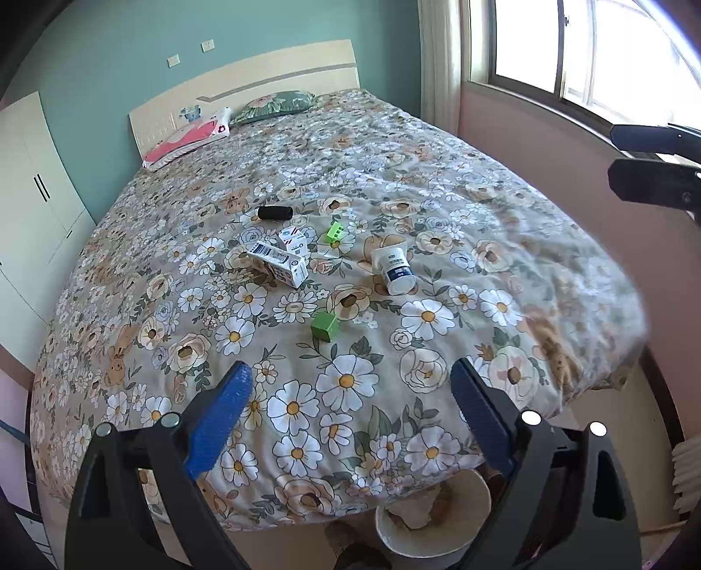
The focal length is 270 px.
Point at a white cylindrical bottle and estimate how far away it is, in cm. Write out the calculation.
Pixel: (394, 265)
Edges: (386, 247), (401, 294)
Apparent span = sqrt((401 - 386)^2 + (294 - 247)^2) = 49 px
Actual span ≈ 8.1 cm
Distance = focal length * actual span / apparent span = 270 * 8.1 / 49 = 44.6 cm
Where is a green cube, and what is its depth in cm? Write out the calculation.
Pixel: (325, 327)
Edges: (320, 341), (328, 312)
Apparent span = sqrt((328 - 320)^2 + (341 - 312)^2) = 30 px
Actual span ≈ 4.5 cm
Distance = focal length * actual span / apparent span = 270 * 4.5 / 30 = 40.5 cm
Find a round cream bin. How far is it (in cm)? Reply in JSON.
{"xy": [478, 496], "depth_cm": 43.1}
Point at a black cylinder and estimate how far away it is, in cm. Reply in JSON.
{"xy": [275, 213], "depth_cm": 59.7}
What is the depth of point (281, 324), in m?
0.427
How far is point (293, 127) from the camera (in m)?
1.161
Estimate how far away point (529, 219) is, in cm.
52.7
